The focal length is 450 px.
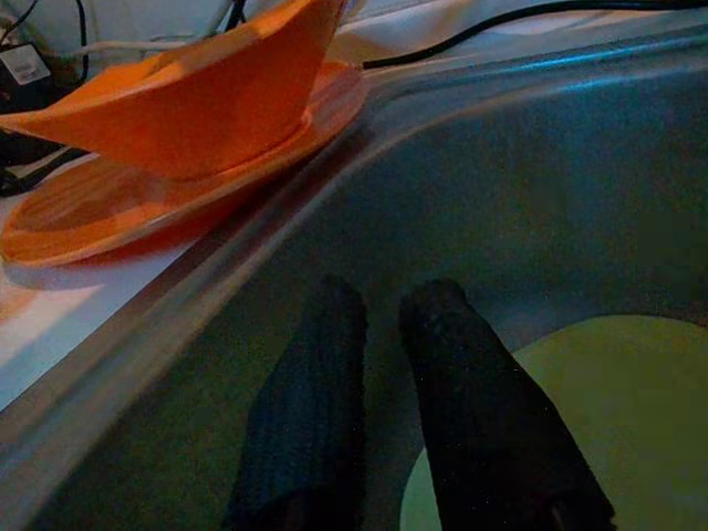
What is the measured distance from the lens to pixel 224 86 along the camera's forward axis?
185 mm

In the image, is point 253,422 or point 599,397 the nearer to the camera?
point 253,422

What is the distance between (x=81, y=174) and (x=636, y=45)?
1.133ft

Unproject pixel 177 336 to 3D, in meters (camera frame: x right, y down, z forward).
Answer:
(-0.058, 0.025, 0.146)

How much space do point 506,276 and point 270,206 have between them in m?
0.155

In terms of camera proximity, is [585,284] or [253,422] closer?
[253,422]

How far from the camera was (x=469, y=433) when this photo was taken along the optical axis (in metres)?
0.062

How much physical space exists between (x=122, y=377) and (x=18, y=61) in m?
0.517

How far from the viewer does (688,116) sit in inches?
8.23

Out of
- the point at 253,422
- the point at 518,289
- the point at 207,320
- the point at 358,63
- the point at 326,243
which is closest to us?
the point at 253,422

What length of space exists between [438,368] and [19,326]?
184mm

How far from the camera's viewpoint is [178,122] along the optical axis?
7.52 inches

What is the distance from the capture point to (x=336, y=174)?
0.217m

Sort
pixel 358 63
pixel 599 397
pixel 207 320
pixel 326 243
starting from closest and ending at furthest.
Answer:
1. pixel 207 320
2. pixel 326 243
3. pixel 599 397
4. pixel 358 63

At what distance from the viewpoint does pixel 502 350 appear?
7.4 cm

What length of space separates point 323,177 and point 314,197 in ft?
0.054

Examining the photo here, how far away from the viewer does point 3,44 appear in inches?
18.87

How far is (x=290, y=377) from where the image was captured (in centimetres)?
6.8

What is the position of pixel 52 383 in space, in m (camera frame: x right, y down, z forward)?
(-0.093, 0.038, 0.137)

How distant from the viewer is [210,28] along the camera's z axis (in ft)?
1.318

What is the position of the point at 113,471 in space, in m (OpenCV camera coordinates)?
(-0.066, 0.059, 0.122)

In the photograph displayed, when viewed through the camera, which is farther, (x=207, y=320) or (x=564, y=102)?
(x=564, y=102)

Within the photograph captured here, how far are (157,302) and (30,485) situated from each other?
6.5 cm
